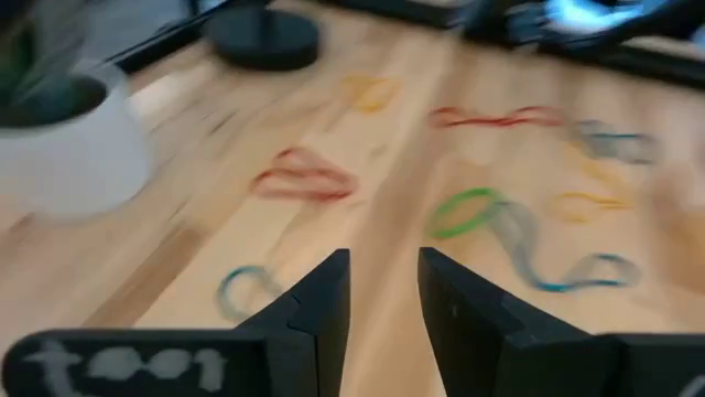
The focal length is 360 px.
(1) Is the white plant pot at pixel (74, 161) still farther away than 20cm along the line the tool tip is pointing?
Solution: no
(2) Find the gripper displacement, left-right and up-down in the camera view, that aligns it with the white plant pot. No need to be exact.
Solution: left by 20cm, then up by 0cm
